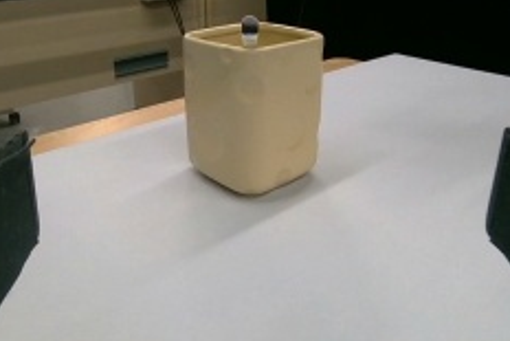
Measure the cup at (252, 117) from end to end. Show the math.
Real size ≈ 12.1 cm
Edge pixels: (252, 16), (252, 194)
Apparent size = 194 − 16 = 178 px
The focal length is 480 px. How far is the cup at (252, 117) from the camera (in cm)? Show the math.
Distance from the camera = focal length × real size ÷ apparent size = 480 × 12.1 ÷ 178 = 32.6 cm
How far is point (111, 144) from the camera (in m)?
0.440
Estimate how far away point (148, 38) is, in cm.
163.1
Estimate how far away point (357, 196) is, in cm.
33.9
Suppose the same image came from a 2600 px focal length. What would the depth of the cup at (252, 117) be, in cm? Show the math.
Distance from the camera = focal length × real size ÷ apparent size = 2600 × 12.1 ÷ 178 = 176.7 cm
